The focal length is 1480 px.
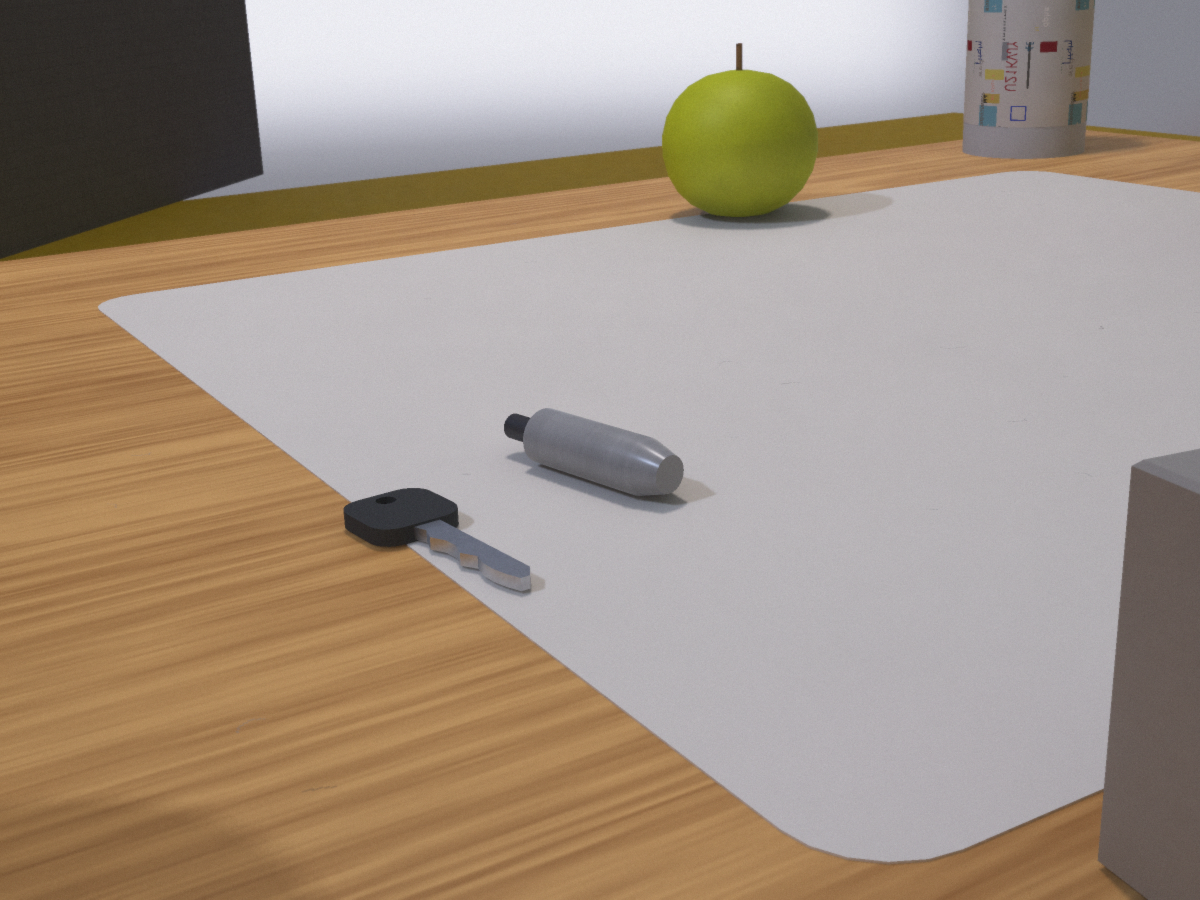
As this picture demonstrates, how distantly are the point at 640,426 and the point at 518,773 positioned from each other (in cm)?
14.9

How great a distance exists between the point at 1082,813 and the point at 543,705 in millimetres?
75

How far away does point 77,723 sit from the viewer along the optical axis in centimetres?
21.4

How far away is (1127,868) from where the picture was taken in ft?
0.550

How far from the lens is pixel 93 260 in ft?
1.809

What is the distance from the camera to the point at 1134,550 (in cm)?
15.8

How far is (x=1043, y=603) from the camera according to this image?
24.0 cm

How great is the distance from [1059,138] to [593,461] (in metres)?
0.502

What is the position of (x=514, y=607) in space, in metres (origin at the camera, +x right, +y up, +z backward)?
(-0.014, -0.026, -0.246)

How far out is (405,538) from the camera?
273mm

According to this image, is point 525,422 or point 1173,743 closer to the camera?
point 1173,743

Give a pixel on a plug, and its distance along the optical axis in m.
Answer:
[597,452], 0.293 m

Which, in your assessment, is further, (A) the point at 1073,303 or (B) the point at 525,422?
(A) the point at 1073,303

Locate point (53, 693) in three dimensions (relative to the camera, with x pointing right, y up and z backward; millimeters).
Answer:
(-82, -37, -223)

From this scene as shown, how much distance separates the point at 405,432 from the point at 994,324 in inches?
6.87

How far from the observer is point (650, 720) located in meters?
0.208

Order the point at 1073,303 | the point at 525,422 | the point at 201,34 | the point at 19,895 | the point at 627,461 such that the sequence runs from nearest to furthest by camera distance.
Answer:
1. the point at 19,895
2. the point at 627,461
3. the point at 525,422
4. the point at 1073,303
5. the point at 201,34

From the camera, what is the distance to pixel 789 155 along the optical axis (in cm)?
56.1
